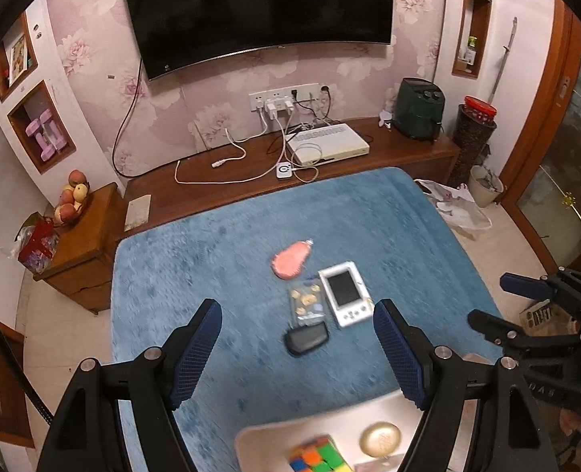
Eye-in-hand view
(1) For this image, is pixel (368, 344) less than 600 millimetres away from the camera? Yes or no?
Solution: yes
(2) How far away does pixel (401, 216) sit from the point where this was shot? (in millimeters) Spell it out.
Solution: four hundred thirty-one millimetres
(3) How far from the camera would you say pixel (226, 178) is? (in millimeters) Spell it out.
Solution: nine hundred seventy-six millimetres
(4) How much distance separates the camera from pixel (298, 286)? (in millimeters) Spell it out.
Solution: three hundred forty millimetres
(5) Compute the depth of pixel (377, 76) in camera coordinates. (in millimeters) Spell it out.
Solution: one thousand thirty-three millimetres
